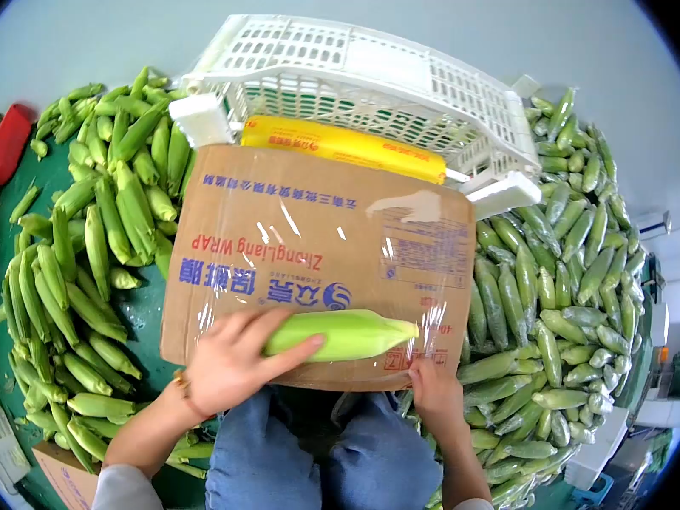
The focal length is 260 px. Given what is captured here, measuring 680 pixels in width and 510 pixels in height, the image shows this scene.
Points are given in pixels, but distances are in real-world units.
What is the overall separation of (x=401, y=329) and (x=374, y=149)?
0.348m

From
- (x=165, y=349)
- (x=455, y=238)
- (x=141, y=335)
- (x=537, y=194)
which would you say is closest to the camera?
(x=165, y=349)

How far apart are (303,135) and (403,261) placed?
0.293 metres

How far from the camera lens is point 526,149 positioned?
0.310 meters

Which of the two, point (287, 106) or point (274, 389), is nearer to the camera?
point (274, 389)

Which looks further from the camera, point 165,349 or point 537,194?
point 537,194

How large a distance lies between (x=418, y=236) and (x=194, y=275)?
342mm

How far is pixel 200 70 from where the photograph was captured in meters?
0.231

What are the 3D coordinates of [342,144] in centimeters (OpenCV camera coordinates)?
(0.8, -21.0, 47.0)

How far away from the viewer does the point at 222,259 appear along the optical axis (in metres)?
0.334

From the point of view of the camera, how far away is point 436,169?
0.500 m

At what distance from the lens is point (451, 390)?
0.307 meters

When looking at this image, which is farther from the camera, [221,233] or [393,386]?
[393,386]

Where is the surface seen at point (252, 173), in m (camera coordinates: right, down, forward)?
(-0.130, -0.123, 0.365)

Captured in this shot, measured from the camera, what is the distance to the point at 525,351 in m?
0.580

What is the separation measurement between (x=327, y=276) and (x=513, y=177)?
33.1 centimetres

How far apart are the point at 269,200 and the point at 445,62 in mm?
365

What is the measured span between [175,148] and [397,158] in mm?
545

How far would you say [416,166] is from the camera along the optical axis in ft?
1.616

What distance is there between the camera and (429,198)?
0.423 meters

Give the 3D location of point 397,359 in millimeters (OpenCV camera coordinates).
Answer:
(90, 159, 375)

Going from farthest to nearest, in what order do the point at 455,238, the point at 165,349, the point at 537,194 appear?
the point at 455,238 > the point at 537,194 > the point at 165,349

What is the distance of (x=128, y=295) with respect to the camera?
53.7 centimetres
